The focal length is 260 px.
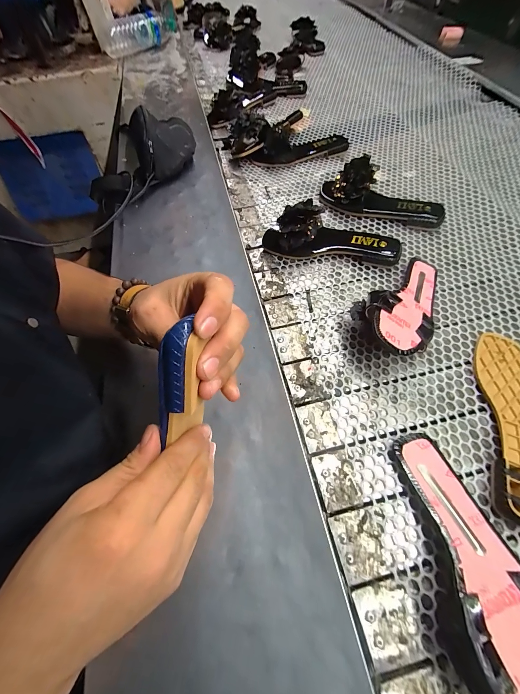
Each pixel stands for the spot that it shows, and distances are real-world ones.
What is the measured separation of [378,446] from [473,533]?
0.114 m

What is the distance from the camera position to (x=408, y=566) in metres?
0.277

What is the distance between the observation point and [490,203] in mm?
566

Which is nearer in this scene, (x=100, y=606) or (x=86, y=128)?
(x=100, y=606)

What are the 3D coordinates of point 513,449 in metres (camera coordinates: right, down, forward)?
(0.305, 0.123, 0.316)

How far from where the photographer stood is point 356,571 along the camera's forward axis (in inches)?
10.83

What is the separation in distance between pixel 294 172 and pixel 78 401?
69.1cm

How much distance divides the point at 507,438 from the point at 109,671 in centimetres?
47.8

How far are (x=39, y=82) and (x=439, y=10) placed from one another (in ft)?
5.669

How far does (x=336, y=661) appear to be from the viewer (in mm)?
230

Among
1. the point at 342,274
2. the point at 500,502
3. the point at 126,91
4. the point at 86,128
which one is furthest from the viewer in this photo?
the point at 86,128

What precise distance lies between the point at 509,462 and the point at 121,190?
77.9 cm

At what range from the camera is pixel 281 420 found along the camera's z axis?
0.323 m

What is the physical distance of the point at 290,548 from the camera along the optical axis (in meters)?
0.267

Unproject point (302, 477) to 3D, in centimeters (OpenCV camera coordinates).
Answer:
(4.8, 14.8, 29.5)

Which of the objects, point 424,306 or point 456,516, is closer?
point 456,516

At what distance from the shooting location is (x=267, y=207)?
587mm

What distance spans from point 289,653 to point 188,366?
0.282m

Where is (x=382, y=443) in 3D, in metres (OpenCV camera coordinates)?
(0.158, 0.125, 0.337)

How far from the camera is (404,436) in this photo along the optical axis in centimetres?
33.8

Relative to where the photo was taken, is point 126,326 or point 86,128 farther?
point 86,128

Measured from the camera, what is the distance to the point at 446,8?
1.175 metres

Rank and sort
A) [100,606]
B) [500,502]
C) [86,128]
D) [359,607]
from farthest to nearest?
[86,128], [500,502], [359,607], [100,606]
